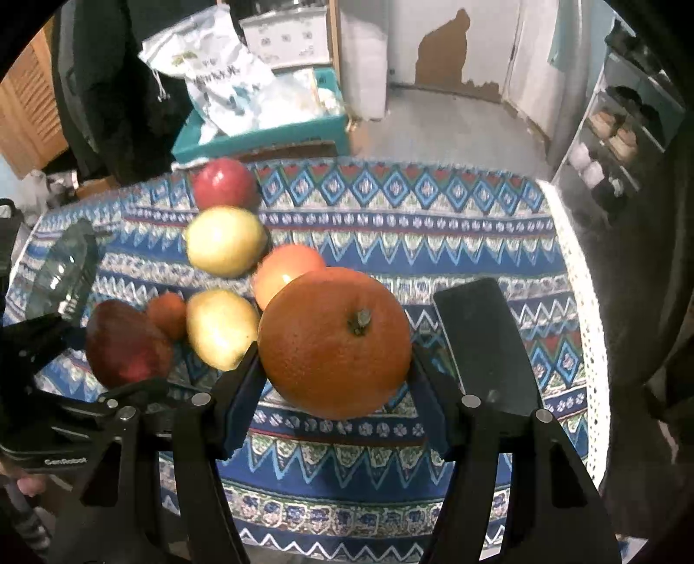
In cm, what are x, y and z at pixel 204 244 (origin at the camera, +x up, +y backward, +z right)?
(3.3, -22.0, -11.9)

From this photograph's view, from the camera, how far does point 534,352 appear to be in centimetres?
19.4

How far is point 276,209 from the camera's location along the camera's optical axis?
0.974 ft

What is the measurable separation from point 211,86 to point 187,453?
23.04 inches

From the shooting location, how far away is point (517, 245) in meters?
0.250

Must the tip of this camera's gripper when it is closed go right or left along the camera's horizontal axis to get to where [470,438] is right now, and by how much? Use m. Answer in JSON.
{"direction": "right", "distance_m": 0.036}

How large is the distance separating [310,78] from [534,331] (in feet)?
1.571

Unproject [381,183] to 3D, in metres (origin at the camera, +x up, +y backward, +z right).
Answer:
(0.110, -0.288, 0.052)

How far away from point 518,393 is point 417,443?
99mm

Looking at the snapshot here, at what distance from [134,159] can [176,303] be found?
60.5 cm

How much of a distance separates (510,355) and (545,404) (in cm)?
6.3

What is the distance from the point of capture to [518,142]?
0.959 m

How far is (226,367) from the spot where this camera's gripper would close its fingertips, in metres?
0.105

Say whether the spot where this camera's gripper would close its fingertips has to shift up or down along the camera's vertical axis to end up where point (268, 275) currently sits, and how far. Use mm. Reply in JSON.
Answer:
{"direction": "up", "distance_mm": 41}

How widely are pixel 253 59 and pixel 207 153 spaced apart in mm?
277

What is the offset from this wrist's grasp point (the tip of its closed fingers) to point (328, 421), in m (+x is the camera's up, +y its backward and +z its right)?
(-0.076, -0.065, -0.007)

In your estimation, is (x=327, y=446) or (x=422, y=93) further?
(x=422, y=93)

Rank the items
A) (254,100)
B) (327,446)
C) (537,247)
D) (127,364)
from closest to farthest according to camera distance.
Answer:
(127,364) < (327,446) < (537,247) < (254,100)

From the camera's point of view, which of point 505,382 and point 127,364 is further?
point 505,382

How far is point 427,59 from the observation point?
1035mm

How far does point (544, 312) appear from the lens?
0.206 metres

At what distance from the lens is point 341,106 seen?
41.6cm

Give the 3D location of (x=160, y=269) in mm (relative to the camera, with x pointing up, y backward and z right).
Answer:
(13, -266, -205)

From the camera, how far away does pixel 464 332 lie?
0.214 meters

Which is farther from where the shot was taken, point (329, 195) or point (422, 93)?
point (422, 93)

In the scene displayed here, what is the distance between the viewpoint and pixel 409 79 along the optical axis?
1.179m

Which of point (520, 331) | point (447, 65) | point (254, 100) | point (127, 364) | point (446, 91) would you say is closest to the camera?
point (127, 364)
